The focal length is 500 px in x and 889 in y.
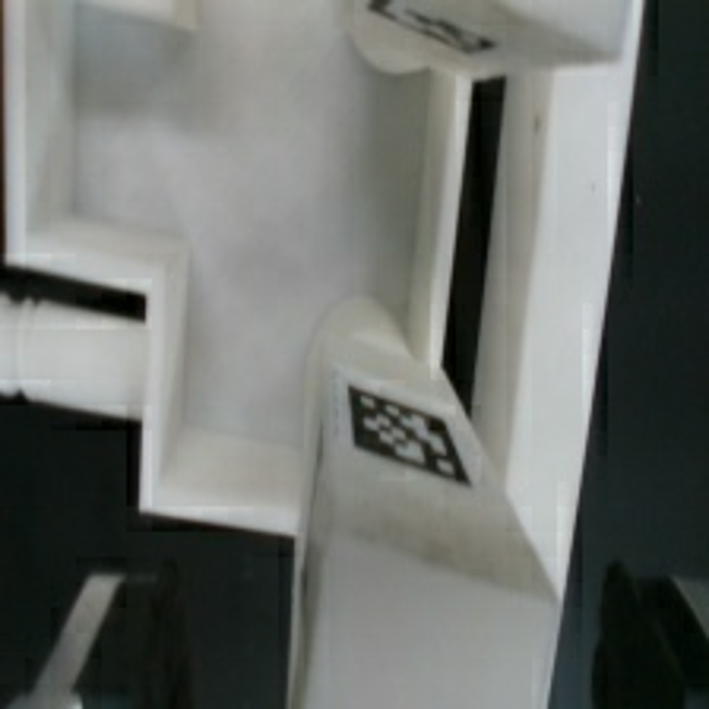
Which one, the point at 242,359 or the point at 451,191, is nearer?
the point at 451,191

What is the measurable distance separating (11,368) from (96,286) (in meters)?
0.024

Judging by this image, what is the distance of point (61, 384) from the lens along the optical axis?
12.6 centimetres

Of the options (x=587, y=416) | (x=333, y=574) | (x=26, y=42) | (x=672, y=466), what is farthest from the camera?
(x=672, y=466)

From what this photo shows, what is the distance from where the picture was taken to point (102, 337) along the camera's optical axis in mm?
125

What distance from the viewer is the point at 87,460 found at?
0.146 meters

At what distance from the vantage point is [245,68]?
0.135m

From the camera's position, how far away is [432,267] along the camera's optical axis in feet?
0.433

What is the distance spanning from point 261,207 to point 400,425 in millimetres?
66

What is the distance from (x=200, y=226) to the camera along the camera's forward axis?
14.1 cm

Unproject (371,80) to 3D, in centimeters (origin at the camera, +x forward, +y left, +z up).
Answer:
(14.0, -0.3, 4.2)

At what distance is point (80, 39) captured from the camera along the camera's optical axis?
0.429ft

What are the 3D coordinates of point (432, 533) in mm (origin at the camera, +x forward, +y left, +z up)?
(69, -10, -14)

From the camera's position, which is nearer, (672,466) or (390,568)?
(390,568)

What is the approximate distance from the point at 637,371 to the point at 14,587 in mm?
197

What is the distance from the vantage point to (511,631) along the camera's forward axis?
0.213 feet

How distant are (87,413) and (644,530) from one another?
0.179 meters

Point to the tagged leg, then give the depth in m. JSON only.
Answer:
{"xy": [406, 476], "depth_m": 0.079}
